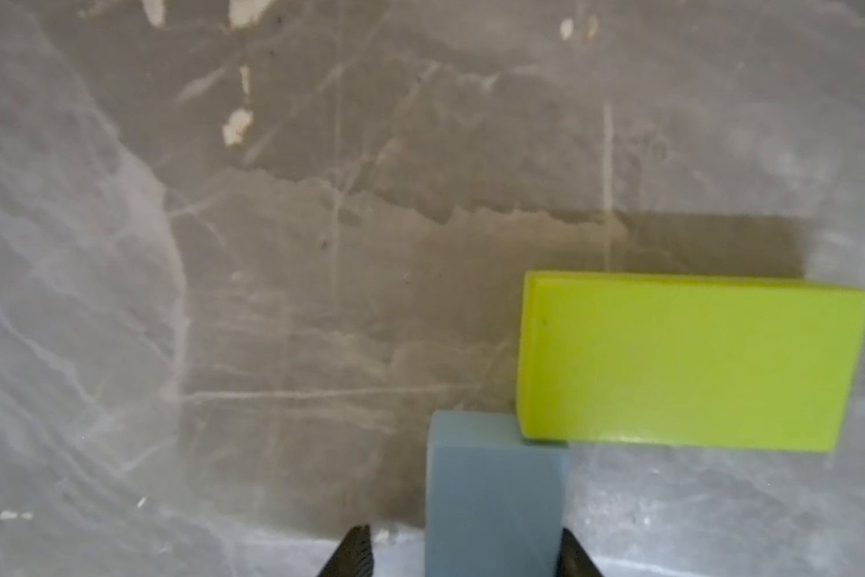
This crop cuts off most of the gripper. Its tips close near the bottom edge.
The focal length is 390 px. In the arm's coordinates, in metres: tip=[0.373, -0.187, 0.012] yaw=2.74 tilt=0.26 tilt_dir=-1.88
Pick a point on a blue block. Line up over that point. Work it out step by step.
Blue block: pixel (497, 477)
Going straight down, the gripper lands at: (452, 550)
Offset right in the picture ≈ 0.009 m
Offset up in the picture ≈ 0.025 m
Picture right, in the arm's axes = (cos(yaw), sin(yaw)) = (cos(2.74), sin(2.74)) = (-0.920, 0.391)
Picture up, in the arm's axes = (-sin(yaw), cos(yaw)) = (-0.391, -0.920)
Move = offset right × picture right + offset up × picture up = 0.009 × (-0.920, 0.391) + 0.025 × (-0.391, -0.920) = (-0.018, -0.019) m
Target = tip + move = (0.373, -0.187) + (-0.018, -0.019) = (0.355, -0.206) m
Distance to move = √((-0.018)² + (-0.019)²) = 0.026 m
Already lined up (within 0.02 m)? 0.026 ≥ 0.02, so no
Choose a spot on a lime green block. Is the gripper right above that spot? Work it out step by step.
Lime green block: pixel (716, 362)
Going straight down, the gripper lands at: (452, 550)
Offset right in the picture ≈ 0.049 m
Offset up in the picture ≈ 0.048 m
Picture right, in the arm's axes = (cos(yaw), sin(yaw)) = (cos(2.74), sin(2.74)) = (-0.920, 0.391)
Picture up, in the arm's axes = (-sin(yaw), cos(yaw)) = (-0.391, -0.920)
Move = offset right × picture right + offset up × picture up = 0.049 × (-0.920, 0.391) + 0.048 × (-0.391, -0.920) = (-0.064, -0.025) m
Target = tip + move = (0.373, -0.187) + (-0.064, -0.025) = (0.309, -0.212) m
Distance to move = √((-0.064)² + (-0.025)²) = 0.069 m
Lined up (within 0.02 m)? 0.069 ≥ 0.02, so no
